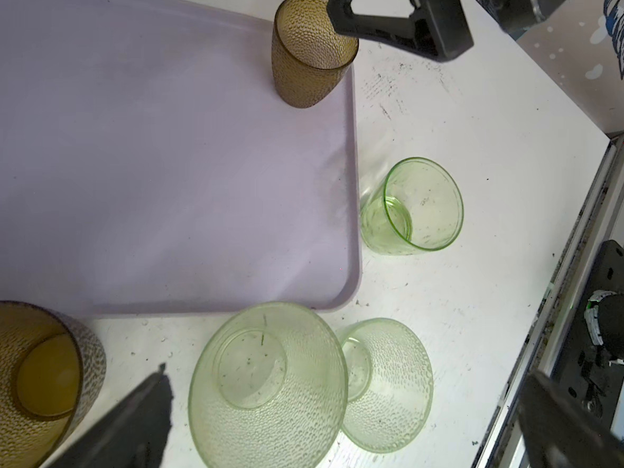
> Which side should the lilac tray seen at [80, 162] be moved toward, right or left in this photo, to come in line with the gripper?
Right
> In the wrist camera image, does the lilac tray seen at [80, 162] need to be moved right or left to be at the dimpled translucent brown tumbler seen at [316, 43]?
Right
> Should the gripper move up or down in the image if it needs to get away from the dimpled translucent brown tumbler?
Down
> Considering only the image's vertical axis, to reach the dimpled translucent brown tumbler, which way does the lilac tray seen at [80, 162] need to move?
Up
